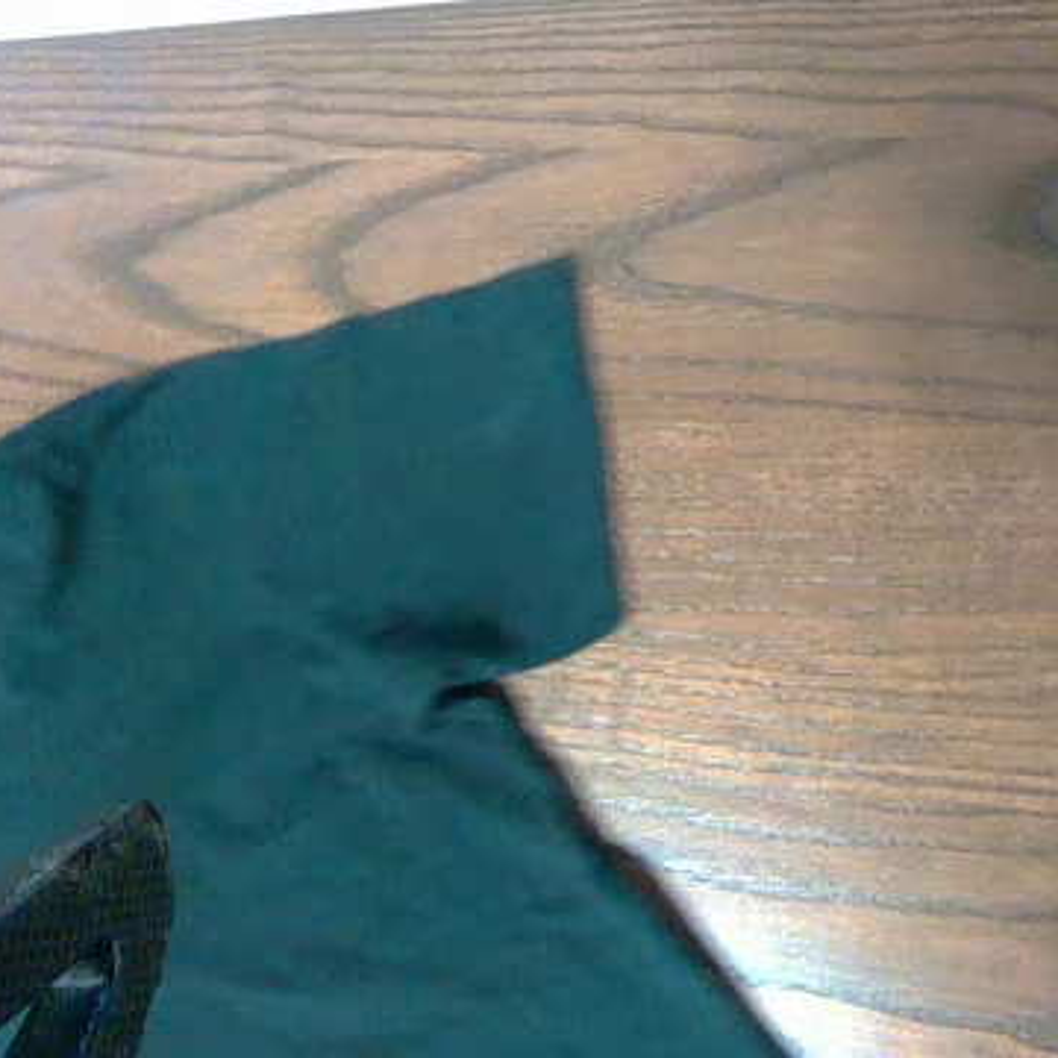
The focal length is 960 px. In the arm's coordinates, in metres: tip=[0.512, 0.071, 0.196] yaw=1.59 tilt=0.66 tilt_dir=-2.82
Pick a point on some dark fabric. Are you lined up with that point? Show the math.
Dark fabric: pixel (207, 615)
Going straight down, the gripper lands at: (784, 767)
Offset right in the picture: about -0.204 m
Offset up in the picture: about 0.050 m
Picture right, in the arm's axes = (cos(yaw), sin(yaw)) = (cos(1.59), sin(1.59)) = (-0.019, 1.000)
Picture up, in the arm's axes = (-sin(yaw), cos(yaw)) = (-1.000, -0.019)
Move = offset right * picture right + offset up * picture up = -0.204 * (-0.019, 1.000) + 0.050 * (-1.000, -0.019) = (-0.046, -0.205) m
Target = tip + move = (0.512, 0.071) + (-0.046, -0.205) = (0.466, -0.134) m
Length of the move = sqrt((-0.046)^2 + (-0.205)^2) = 0.210 m
Lined up (within 0.02 m)? 0.210 >= 0.02, so no
